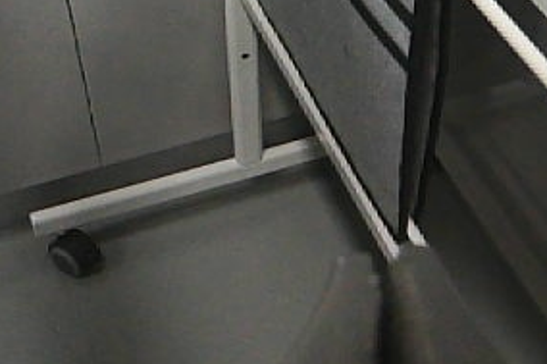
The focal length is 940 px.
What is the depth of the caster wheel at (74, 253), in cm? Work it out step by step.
Physical span ≈ 6.6 cm
Edge pixels: (57, 236), (93, 272)
Apparent span = sqrt((93 - 57)^2 + (272 - 236)^2) = 51 px
Depth = focal length * physical span / apparent span = 940 * 6.6 / 51 = 121.6 cm
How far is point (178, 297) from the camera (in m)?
1.248
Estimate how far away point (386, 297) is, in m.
0.104
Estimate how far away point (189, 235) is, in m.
1.324
